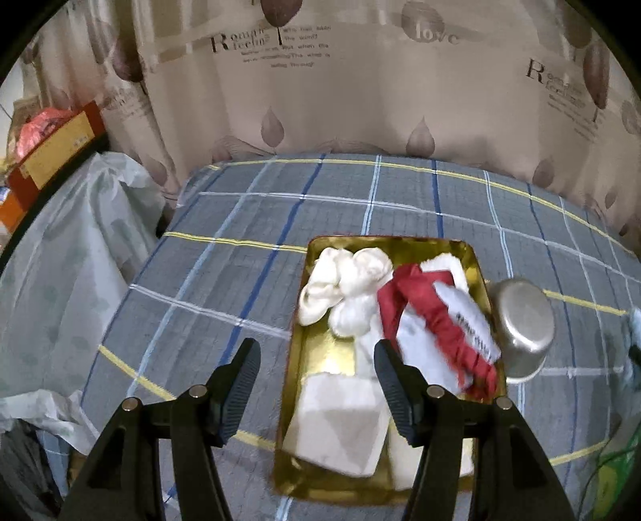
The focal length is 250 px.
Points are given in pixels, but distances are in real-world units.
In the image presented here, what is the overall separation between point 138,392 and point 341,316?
251 mm

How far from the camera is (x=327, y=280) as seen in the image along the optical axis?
0.206 m

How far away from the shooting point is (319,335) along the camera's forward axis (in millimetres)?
236

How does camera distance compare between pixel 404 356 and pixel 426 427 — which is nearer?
pixel 426 427

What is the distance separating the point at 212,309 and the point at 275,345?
9.1 cm

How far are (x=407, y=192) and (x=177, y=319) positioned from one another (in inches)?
14.86

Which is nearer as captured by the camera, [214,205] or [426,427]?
[426,427]

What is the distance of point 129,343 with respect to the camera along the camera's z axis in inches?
9.68

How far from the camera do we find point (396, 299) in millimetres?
177

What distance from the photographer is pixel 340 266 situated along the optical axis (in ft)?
0.688

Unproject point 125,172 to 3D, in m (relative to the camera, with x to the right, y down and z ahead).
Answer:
(-0.587, -0.319, 0.537)

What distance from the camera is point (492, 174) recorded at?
348 mm

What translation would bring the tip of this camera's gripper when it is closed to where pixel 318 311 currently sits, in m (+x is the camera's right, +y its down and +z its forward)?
(0.002, -0.005, 0.079)

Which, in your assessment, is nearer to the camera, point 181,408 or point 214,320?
point 181,408

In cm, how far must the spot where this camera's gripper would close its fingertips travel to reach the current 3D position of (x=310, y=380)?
6.8

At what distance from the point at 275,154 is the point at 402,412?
1.702ft

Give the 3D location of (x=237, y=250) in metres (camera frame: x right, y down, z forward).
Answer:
(-0.107, -0.035, 0.319)

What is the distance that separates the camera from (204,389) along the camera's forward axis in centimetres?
7.4

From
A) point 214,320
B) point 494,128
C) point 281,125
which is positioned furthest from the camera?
point 281,125

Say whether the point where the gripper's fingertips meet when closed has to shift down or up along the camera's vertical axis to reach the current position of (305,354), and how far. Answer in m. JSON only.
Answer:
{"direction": "down", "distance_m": 0.038}

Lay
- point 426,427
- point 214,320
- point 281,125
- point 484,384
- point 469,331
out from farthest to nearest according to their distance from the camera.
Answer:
point 281,125, point 214,320, point 469,331, point 484,384, point 426,427

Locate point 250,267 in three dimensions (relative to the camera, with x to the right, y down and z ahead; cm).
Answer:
(-8.3, -1.2, 30.0)

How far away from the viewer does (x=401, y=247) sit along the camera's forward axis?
9.83 inches

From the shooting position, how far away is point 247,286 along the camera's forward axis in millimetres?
283

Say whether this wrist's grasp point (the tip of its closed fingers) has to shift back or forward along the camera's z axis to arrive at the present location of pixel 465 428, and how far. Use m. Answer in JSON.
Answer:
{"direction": "back", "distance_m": 0.071}

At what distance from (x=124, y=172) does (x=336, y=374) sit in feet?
2.645

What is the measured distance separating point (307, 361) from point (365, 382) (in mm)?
66
